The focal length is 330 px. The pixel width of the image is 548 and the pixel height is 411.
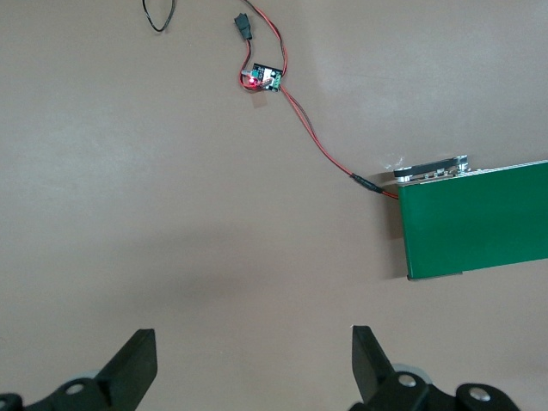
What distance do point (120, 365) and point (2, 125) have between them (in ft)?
2.157

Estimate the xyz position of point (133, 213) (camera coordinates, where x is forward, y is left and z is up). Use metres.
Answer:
(0.597, 0.251, -0.015)

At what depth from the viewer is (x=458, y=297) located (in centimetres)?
59.0

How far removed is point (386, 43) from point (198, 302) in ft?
1.808

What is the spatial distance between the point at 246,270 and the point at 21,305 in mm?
442

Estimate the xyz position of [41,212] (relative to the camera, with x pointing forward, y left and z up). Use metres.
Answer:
(0.605, 0.422, -0.013)

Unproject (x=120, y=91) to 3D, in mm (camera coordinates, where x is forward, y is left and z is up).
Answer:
(565, 261, 193)

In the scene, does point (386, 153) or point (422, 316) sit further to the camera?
point (422, 316)

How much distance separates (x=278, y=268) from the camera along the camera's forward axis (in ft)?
1.965

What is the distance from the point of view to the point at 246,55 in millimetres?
546

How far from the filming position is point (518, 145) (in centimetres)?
54.5

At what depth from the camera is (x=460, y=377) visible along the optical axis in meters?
0.613

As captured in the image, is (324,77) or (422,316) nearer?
(324,77)

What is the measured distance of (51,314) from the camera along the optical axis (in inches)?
24.99

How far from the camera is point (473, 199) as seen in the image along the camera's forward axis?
1.623 ft

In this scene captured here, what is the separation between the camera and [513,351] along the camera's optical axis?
23.61 inches

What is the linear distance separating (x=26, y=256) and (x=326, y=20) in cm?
67.7

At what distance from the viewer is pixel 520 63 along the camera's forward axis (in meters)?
0.527

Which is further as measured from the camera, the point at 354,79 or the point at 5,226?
the point at 5,226

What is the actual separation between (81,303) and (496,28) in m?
0.861

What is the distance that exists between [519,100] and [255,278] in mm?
531
